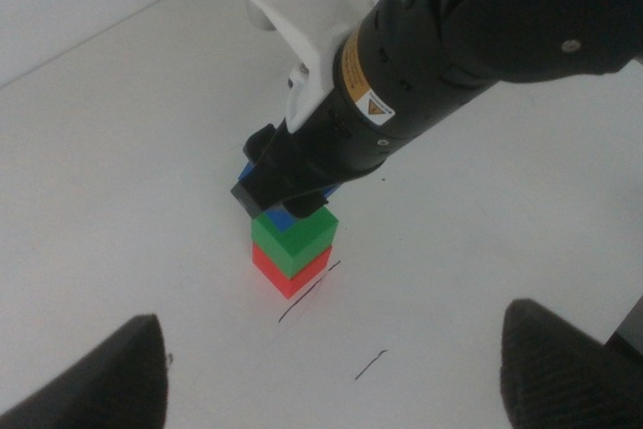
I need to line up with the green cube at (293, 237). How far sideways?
left 2.3 centimetres
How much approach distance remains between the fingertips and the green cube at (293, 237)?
27.3 centimetres
